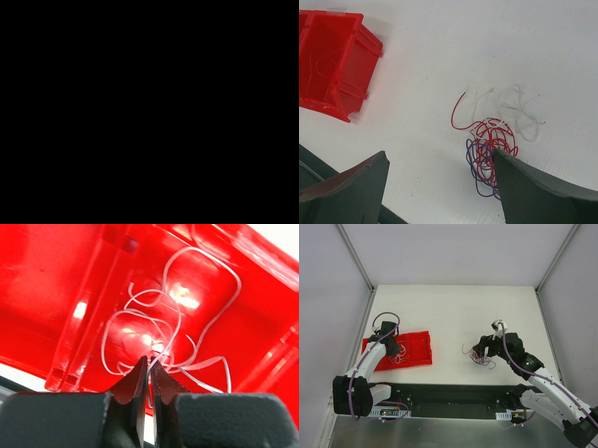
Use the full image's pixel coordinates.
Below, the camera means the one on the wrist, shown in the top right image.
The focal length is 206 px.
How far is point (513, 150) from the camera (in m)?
0.293
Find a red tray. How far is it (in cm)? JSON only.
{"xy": [330, 63], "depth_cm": 42.2}
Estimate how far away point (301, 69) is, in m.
0.374
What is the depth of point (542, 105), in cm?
29.3
